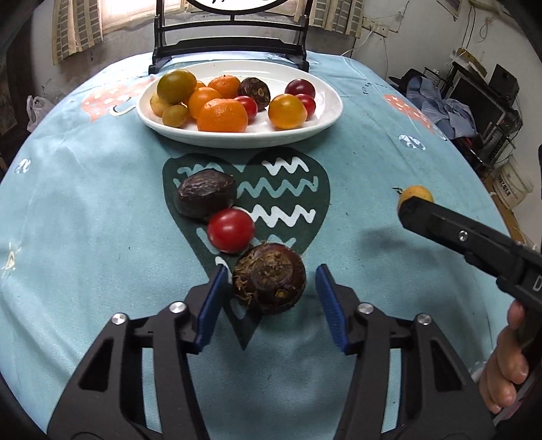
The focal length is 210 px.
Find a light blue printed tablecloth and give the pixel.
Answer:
[85, 210]

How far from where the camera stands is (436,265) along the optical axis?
14.3cm

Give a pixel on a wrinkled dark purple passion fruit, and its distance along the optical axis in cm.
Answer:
(205,196), 12.3 cm

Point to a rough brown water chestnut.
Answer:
(269, 278)

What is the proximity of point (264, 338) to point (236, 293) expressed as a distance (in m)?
0.032

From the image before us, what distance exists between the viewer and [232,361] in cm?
9.4

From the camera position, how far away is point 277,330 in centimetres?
10.8

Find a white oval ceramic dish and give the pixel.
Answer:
(325, 121)

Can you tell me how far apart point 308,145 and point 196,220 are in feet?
0.461

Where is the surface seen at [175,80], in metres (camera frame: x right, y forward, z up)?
(-0.093, 0.156, 0.130)

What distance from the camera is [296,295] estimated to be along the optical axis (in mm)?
106

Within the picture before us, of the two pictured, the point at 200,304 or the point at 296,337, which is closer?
the point at 200,304

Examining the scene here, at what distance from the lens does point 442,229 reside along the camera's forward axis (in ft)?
0.244

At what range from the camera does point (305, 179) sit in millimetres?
181

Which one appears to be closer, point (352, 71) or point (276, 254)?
point (276, 254)

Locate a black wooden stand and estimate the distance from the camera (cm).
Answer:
(230,43), 36.1 cm

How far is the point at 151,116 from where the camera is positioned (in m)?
0.184

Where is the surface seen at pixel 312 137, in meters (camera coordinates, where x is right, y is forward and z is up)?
(0.046, 0.222, 0.087)

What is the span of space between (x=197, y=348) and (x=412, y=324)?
8.6 centimetres

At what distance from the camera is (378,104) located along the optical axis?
31.3 cm

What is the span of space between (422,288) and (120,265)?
0.231m

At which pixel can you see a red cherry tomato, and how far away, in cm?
[231, 230], 11.8 cm

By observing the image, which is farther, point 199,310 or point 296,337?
point 296,337
